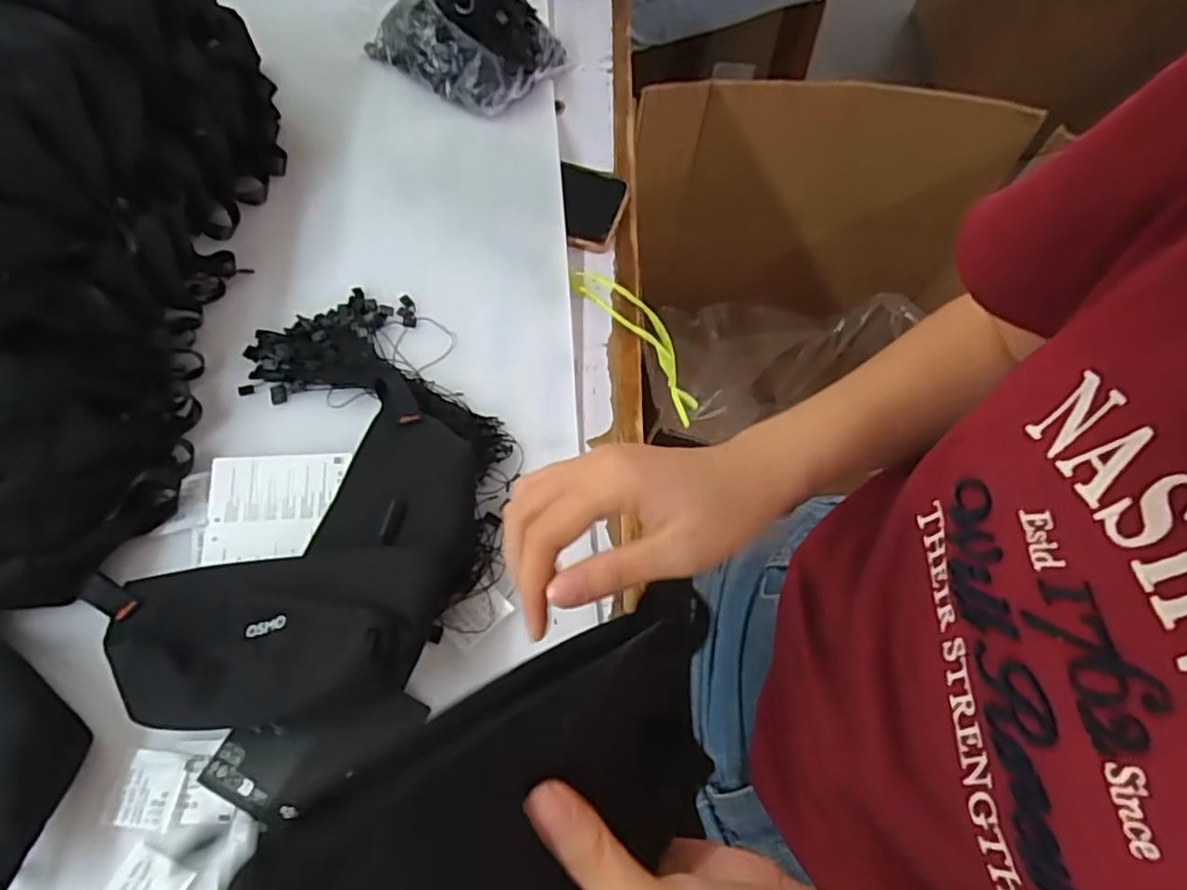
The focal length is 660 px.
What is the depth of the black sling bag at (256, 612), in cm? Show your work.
Edge pixels: (123, 705), (474, 457)
Actual size ≈ 25.6 cm
Apparent size = √((474 - 123)² + (705 - 457)²) = 430 px
Depth = focal length · actual size / apparent size = 660 · 25.6 / 430 = 39.3 cm
